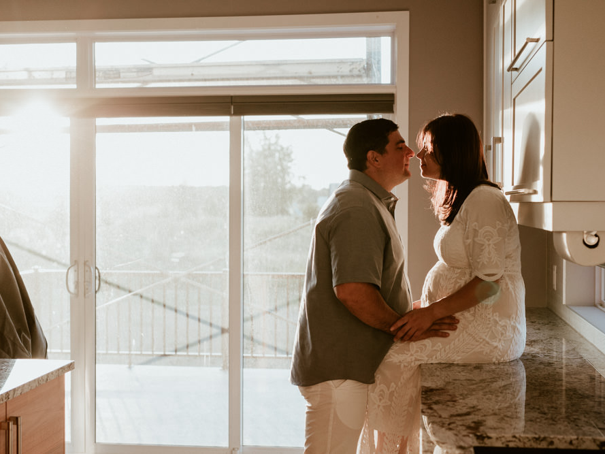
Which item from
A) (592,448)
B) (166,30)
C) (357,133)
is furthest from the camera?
(166,30)

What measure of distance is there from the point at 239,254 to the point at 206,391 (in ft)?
2.57

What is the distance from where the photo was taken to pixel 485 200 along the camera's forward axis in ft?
5.41

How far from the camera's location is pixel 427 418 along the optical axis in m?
1.27

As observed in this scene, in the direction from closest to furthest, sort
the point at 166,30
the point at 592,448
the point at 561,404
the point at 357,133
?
the point at 592,448 < the point at 561,404 < the point at 357,133 < the point at 166,30

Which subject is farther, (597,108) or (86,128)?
(86,128)

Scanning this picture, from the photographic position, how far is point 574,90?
137 centimetres

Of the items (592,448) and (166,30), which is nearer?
(592,448)

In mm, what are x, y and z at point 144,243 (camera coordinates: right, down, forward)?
(-883, 91, 3226)

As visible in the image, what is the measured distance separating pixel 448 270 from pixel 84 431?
2388 millimetres

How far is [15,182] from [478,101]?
2578mm

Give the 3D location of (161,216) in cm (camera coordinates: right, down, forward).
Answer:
(-79, -6, 322)

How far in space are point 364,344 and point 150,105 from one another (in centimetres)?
193

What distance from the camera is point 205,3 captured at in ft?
9.91

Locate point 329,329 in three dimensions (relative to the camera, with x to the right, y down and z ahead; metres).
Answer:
(0.09, 0.33, 1.85)

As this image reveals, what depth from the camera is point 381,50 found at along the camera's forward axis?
9.90 ft

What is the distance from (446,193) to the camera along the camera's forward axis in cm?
186

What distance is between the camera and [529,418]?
125 cm

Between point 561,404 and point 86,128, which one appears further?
point 86,128

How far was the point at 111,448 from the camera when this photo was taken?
318cm

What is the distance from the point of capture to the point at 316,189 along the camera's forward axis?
123 inches

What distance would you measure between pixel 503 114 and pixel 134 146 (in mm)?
1985

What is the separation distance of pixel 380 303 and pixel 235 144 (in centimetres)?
162
